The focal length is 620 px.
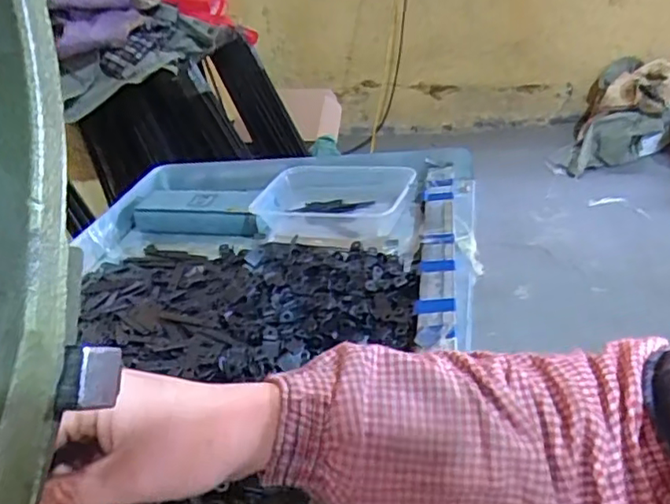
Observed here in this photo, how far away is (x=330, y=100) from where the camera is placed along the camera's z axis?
2165 mm

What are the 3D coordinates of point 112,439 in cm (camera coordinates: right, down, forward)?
(-10.4, 8.8, 29.4)

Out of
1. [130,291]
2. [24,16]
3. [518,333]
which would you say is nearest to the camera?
[24,16]

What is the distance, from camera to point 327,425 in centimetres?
31.1

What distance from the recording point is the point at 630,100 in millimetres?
2434

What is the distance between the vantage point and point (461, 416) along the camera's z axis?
326 millimetres

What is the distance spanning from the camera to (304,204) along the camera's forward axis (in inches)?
28.25

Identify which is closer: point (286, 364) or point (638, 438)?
point (638, 438)

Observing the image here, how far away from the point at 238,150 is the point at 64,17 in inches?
23.22

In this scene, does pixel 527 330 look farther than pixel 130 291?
Yes

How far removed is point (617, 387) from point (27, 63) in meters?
0.32

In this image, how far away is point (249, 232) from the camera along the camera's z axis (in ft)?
2.23

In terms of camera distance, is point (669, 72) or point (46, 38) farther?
point (669, 72)

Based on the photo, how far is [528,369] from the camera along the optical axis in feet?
1.16

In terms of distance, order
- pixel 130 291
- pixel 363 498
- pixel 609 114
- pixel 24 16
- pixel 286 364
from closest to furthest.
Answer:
pixel 24 16 < pixel 363 498 < pixel 286 364 < pixel 130 291 < pixel 609 114

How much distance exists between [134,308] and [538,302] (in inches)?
57.41

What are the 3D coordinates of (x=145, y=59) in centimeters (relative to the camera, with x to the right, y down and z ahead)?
(-43.1, -43.9, 141.0)

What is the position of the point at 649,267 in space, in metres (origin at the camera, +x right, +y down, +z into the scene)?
(0.943, 0.046, 1.839)

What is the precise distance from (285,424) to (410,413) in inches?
2.59

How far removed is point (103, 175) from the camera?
1.75m

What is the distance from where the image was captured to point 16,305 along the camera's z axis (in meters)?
0.19

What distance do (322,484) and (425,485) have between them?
0.170ft

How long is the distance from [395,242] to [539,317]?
1283mm
